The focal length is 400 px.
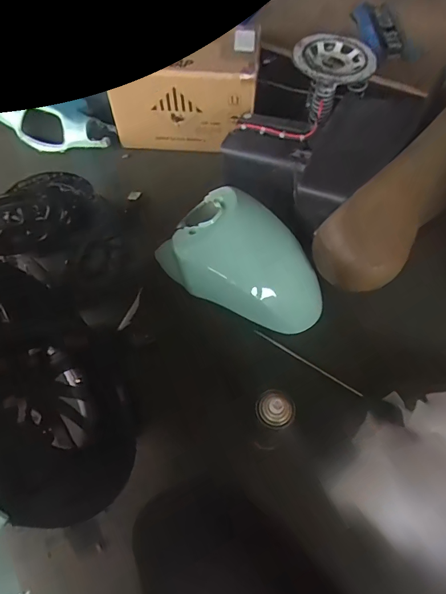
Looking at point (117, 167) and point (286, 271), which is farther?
point (117, 167)

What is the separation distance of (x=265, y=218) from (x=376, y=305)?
301 mm

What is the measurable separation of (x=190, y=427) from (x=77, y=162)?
2.645 ft

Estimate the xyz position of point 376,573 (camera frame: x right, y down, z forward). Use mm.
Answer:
(250, 452, 655)

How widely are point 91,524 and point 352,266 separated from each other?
71.3cm

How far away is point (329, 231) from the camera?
83.1 centimetres

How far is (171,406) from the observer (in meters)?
0.835

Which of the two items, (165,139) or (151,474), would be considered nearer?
(151,474)

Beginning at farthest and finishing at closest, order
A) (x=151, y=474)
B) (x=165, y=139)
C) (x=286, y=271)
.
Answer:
(x=165, y=139)
(x=286, y=271)
(x=151, y=474)

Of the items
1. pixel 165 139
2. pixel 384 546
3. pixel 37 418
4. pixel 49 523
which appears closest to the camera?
pixel 49 523

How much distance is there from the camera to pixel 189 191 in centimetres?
114.9

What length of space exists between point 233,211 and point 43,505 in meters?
0.606

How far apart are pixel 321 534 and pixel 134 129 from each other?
3.360ft

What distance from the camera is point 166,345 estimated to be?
0.863 meters

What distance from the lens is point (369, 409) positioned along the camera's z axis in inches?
32.28

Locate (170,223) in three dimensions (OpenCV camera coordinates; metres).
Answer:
(-0.157, -0.222, 1.204)

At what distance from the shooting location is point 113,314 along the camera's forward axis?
89.5 cm

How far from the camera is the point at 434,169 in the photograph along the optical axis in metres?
0.709

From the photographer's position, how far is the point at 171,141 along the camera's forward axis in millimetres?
1075

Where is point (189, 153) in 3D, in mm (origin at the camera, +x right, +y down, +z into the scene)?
(-92, -391, 1088)

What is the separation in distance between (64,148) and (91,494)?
92.7cm

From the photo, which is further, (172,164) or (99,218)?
(172,164)

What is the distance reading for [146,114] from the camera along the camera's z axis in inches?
41.11
